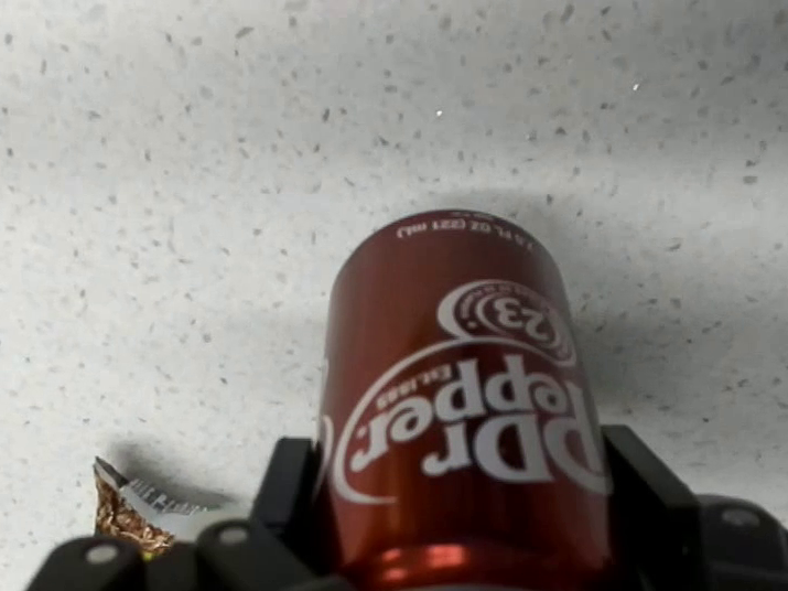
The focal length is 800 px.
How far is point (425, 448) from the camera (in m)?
0.137
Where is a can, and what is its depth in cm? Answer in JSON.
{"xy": [463, 486], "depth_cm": 13.0}
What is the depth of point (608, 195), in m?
0.212
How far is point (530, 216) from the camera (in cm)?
21.8
